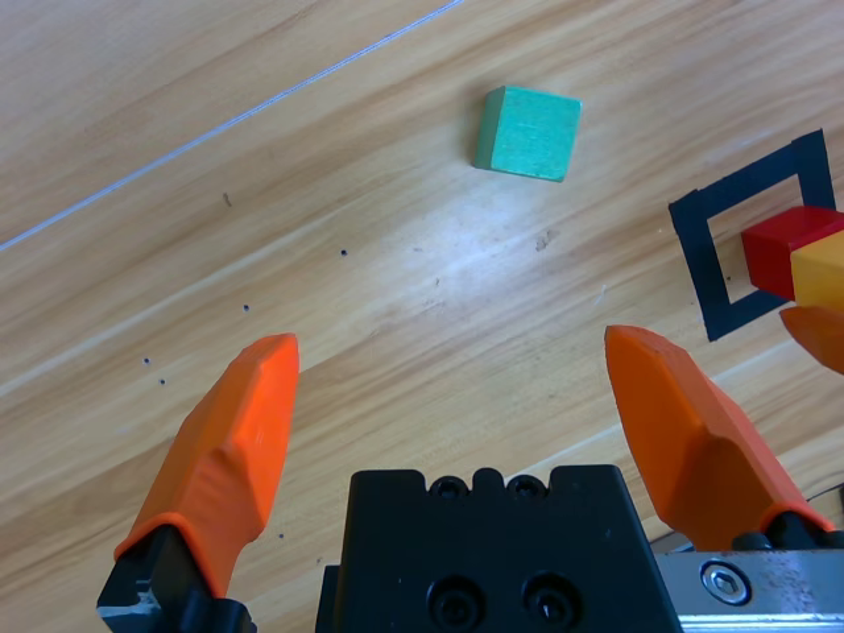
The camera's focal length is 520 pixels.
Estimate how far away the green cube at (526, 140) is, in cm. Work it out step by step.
Physical span ~ 4.0 cm
Edge pixels: (520, 175), (535, 90)
Apparent span = sqrt((535 - 520)**2 + (175 - 90)**2) = 86 px
Distance = focal length * physical span / apparent span = 520 * 4.0 / 86 = 24.2 cm
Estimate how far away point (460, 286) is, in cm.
31.9
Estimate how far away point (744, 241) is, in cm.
32.9
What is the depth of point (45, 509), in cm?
33.6
